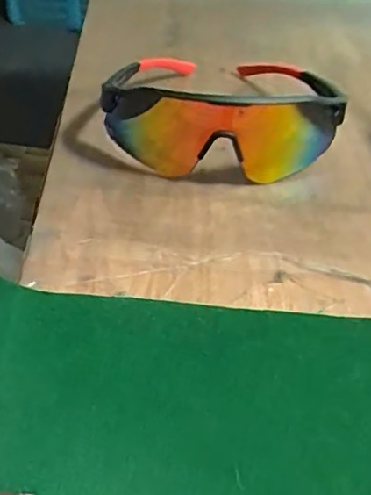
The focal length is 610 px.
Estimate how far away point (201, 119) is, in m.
0.395
